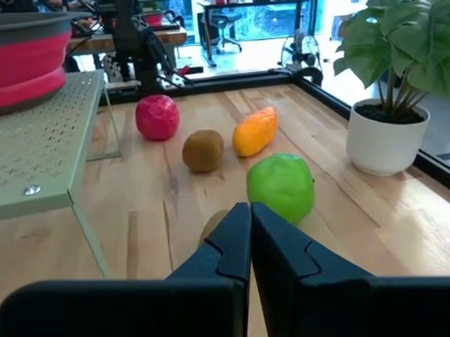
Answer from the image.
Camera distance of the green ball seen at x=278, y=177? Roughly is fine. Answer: 31 centimeters
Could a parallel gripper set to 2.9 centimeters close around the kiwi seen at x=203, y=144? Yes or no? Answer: no
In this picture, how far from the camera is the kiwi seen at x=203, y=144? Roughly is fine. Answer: 42 centimeters
